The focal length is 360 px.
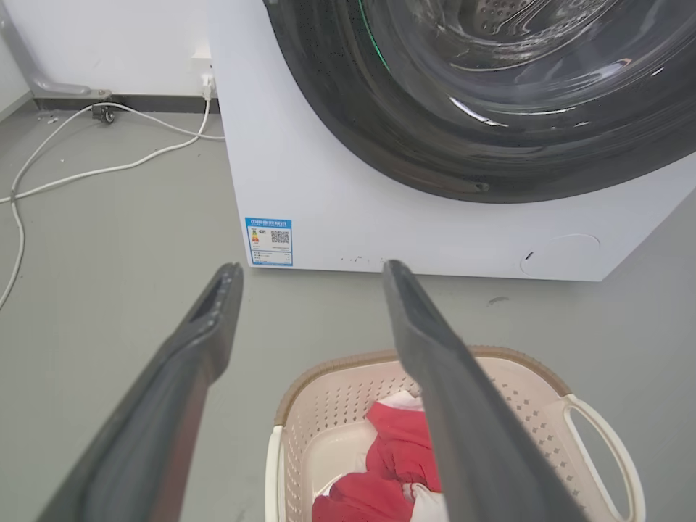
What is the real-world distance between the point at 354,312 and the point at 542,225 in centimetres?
31.1

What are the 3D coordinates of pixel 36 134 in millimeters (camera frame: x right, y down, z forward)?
(-876, -356, 897)

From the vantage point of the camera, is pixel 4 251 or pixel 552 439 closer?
pixel 552 439

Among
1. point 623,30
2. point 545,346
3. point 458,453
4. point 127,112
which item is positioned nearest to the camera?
point 458,453

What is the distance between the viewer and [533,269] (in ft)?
2.007

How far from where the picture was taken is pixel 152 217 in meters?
0.713

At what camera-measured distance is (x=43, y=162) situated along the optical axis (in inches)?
32.17

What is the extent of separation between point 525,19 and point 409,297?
0.416 meters

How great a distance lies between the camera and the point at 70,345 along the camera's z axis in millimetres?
517

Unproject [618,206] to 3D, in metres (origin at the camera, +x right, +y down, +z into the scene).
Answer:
(0.371, -0.075, 0.501)

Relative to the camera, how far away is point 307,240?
0.546 meters

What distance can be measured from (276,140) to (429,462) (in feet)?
1.291

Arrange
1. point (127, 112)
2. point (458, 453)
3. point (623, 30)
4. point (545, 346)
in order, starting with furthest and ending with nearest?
point (127, 112), point (545, 346), point (623, 30), point (458, 453)

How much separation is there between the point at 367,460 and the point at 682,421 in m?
0.462

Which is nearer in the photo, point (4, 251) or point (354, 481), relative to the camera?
point (354, 481)

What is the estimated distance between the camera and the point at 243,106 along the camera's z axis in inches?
14.76

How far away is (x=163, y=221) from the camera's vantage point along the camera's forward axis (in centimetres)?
70.9

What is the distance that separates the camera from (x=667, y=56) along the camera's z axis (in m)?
0.328

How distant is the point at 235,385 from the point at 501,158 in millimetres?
452

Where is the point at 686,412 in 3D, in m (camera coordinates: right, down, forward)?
(0.491, 0.220, 0.527)

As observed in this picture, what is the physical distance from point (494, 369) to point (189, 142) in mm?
884

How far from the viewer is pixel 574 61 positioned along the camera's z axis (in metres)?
0.371

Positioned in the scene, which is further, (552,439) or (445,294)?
(445,294)
